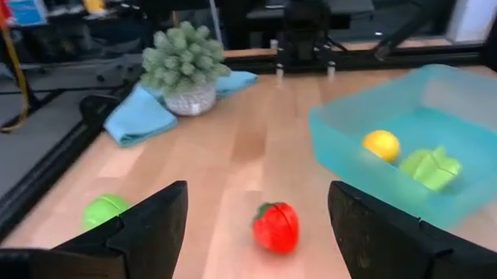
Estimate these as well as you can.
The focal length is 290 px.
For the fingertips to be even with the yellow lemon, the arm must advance 0.234 metres.
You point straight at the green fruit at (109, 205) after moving 0.143 metres left and 0.112 metres down.
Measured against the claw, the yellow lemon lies right.
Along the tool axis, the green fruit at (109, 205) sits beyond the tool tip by 0.172 metres.
